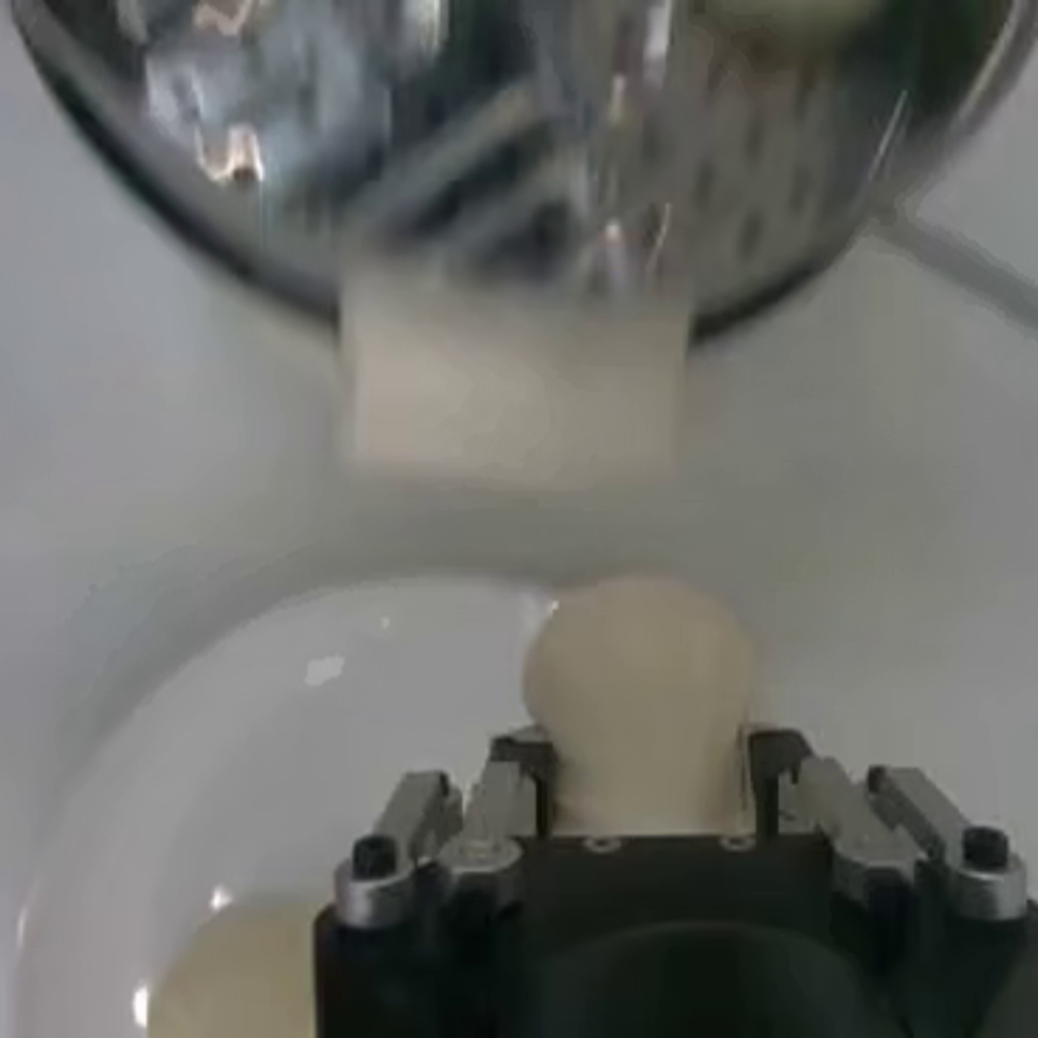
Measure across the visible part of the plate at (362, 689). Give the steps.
Actual size ≈ 23.3 cm
Edge pixels: (18, 980), (493, 581)
Size in the image = sqrt((493 - 18)^2 + (980 - 581)^2) = 620 px
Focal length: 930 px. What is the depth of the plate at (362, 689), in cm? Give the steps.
Depth = focal length * actual size / size in the image = 930 * 23.3 / 620 = 35.0 cm
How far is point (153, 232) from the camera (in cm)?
38.2
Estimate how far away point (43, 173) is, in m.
0.38
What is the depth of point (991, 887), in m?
0.14
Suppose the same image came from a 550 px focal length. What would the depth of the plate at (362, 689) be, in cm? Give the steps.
Depth = focal length * actual size / size in the image = 550 * 23.3 / 620 = 20.7 cm
